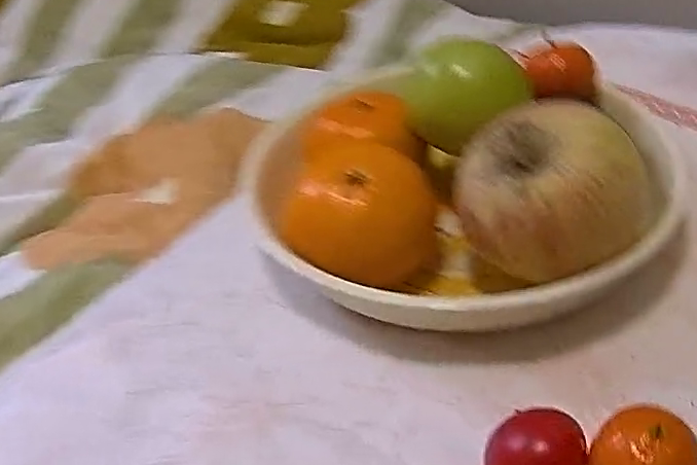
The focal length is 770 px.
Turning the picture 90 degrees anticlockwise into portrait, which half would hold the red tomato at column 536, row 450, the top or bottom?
top

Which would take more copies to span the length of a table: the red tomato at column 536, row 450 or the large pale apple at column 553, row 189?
the red tomato

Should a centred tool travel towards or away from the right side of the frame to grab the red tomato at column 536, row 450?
towards

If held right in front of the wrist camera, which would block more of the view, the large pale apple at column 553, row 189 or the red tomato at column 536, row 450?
the large pale apple

